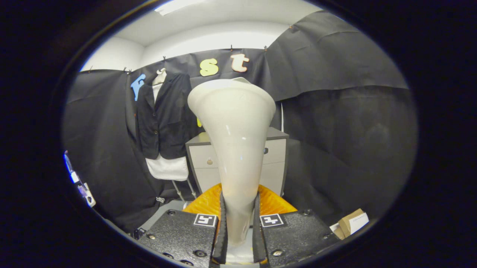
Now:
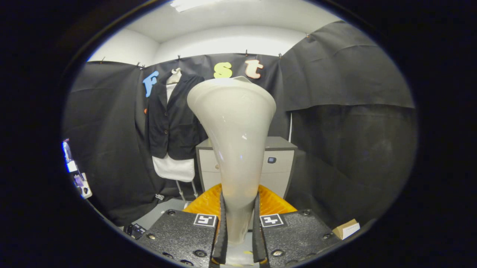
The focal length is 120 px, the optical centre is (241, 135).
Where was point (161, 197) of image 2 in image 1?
[162, 200]
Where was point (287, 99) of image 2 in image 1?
[276, 89]
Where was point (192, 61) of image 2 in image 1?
[177, 61]
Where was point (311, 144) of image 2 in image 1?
[304, 132]
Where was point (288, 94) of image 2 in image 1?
[276, 85]
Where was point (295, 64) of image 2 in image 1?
[280, 54]
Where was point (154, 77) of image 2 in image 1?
[141, 80]
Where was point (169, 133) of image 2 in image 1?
[159, 133]
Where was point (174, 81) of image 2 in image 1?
[159, 81]
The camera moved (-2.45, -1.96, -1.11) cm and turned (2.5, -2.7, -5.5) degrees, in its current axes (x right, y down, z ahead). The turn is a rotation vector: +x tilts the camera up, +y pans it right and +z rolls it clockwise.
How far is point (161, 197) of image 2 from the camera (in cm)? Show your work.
Match in image 1: (162, 200)
Lens distortion: too large to triangulate
Estimated depth ≈ 110.9 cm
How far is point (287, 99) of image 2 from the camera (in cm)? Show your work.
Match in image 1: (276, 89)
Lens distortion: too large to triangulate
Estimated depth ≈ 109.1 cm
